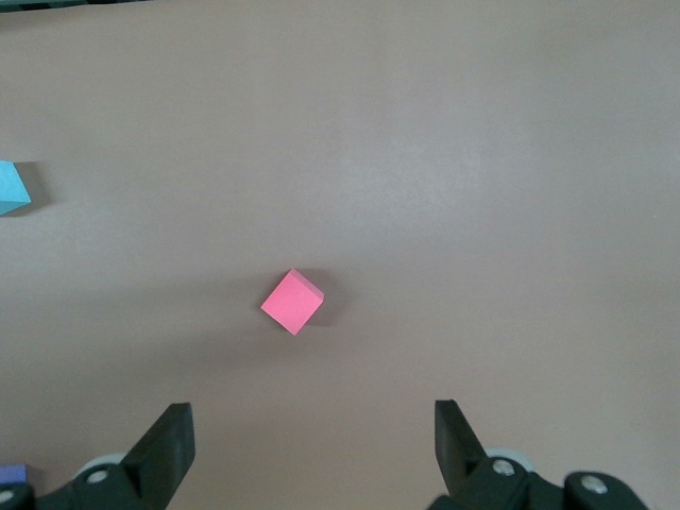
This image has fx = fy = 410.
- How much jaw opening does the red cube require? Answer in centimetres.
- 6.0 centimetres
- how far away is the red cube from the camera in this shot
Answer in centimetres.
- 54.0 centimetres
